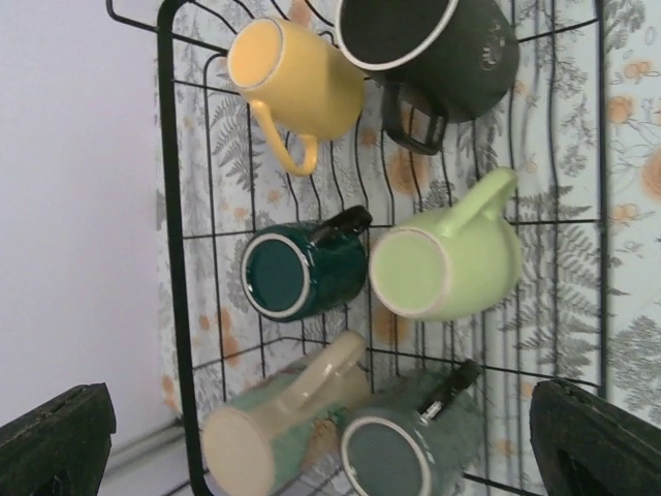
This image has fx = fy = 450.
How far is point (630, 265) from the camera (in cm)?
31.4
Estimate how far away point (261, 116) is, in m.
0.35
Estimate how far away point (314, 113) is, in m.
0.36
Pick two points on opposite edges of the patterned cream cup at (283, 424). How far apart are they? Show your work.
True size ≈ 16.0 cm
Edge pixels: (211, 472), (364, 372)
Size in pixels = √((364 − 211)² + (472 − 372)²) = 183 px
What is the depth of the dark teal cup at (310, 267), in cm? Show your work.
True size ≈ 7.7 cm
Edge pixels: (300, 223), (321, 312)
Size in pixels = √((321 − 300)² + (312 − 223)²) = 91 px
Depth = focal length × true size ÷ size in pixels = 450 × 7.7 ÷ 91 = 38.1 cm
